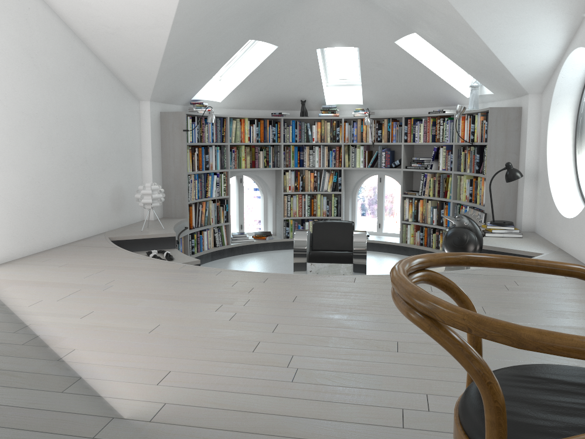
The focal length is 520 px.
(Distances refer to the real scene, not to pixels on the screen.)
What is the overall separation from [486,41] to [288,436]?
13.6 feet

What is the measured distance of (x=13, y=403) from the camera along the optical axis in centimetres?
195

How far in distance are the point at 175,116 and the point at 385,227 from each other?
25.7 metres

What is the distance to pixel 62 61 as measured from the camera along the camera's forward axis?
4837 millimetres

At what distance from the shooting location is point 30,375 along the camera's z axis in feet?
7.14

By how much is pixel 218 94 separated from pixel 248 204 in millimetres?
20021

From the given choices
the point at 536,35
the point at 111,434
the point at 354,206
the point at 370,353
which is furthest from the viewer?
the point at 354,206

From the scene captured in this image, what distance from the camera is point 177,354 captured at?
7.87 ft

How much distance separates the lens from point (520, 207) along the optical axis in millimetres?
5762

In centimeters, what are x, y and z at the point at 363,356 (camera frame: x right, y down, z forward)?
(32, 62, 238)

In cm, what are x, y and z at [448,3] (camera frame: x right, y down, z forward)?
(128, -178, 422)

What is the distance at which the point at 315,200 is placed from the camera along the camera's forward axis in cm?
813

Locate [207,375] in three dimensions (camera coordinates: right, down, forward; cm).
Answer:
(-35, 65, 218)

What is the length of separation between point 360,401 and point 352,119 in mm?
6628

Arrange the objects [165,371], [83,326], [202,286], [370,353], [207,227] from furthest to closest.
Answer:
[207,227] > [202,286] > [83,326] > [370,353] > [165,371]

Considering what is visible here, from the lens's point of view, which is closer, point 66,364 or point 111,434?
point 111,434

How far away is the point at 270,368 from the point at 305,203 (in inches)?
235

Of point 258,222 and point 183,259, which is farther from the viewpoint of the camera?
point 258,222

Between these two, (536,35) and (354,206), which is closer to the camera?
(536,35)

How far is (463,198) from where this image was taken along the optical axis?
267 inches

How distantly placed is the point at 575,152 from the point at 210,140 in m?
4.44

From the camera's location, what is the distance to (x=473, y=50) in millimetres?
5174

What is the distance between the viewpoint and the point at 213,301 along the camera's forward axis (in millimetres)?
3189
